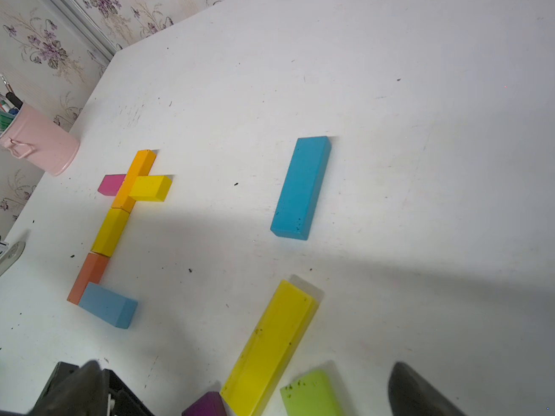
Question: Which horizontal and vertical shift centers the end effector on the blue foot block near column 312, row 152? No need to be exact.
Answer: Right 6 centimetres and up 2 centimetres

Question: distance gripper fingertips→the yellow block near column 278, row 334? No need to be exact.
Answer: Approx. 12 centimetres

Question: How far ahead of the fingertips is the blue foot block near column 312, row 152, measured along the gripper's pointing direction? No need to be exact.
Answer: Approx. 19 centimetres

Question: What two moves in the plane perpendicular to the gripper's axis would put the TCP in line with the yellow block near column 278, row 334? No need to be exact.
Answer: Right 3 centimetres and down 7 centimetres

